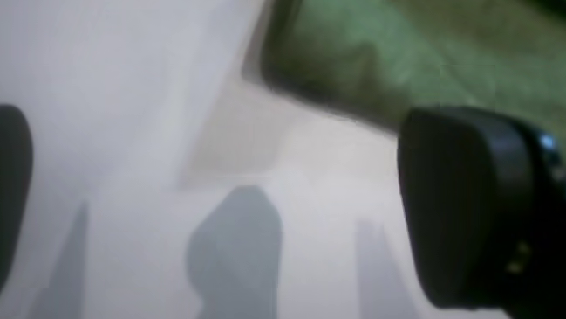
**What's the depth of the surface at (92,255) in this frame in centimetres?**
15.1cm.

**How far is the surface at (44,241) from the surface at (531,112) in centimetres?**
18.4cm.

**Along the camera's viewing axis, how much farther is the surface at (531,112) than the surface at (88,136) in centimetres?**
3.6cm.

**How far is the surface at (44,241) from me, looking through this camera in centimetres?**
14.8cm.

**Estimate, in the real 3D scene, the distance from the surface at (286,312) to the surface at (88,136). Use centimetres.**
9.0cm.

